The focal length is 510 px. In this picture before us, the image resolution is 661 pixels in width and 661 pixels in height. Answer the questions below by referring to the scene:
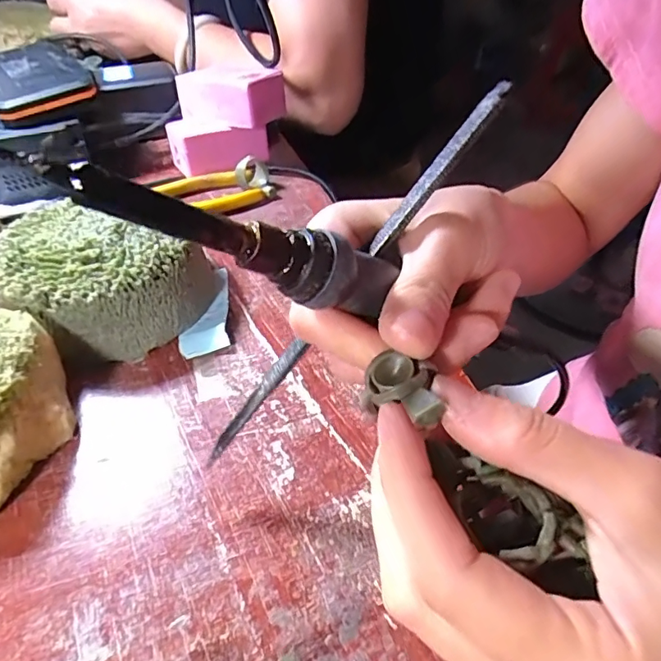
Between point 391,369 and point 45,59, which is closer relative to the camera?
point 391,369

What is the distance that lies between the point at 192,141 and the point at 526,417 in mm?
336

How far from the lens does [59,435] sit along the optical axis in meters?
0.220

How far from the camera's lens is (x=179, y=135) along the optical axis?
38.9 centimetres

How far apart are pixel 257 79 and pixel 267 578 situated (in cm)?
33.2

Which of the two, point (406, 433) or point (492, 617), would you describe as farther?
point (406, 433)

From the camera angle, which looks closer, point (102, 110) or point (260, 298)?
point (260, 298)

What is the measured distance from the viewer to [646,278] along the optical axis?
0.235 metres

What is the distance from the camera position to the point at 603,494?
0.382 ft

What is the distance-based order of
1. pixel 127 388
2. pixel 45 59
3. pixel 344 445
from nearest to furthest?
pixel 344 445 < pixel 127 388 < pixel 45 59

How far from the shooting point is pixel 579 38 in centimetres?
195.5

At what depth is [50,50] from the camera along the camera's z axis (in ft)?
1.335

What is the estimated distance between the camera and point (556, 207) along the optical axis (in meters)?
0.330

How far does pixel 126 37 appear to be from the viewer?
0.544 metres

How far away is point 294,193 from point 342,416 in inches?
8.44

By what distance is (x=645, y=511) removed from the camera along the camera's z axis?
11.3cm

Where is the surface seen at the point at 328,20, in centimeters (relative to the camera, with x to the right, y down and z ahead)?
(-0.2, -26.4, 43.2)

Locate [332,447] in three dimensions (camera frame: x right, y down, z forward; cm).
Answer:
(0.1, 5.1, 22.0)

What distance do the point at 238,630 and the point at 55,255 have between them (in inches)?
7.54

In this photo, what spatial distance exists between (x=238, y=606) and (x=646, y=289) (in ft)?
0.725

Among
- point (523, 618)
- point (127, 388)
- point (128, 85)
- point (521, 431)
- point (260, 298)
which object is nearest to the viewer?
point (523, 618)

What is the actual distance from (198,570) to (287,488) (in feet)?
0.145

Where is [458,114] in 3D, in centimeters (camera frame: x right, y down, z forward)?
(58.1, -97.8, 229.0)
